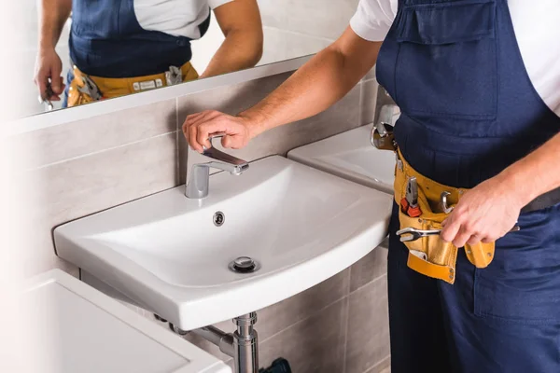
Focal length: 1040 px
The distance from the camera to the sink basin near <203, 248> comes out to 6.0 ft.
The scene depth at the tool belt pouch near <429, 218> is 5.4 ft.
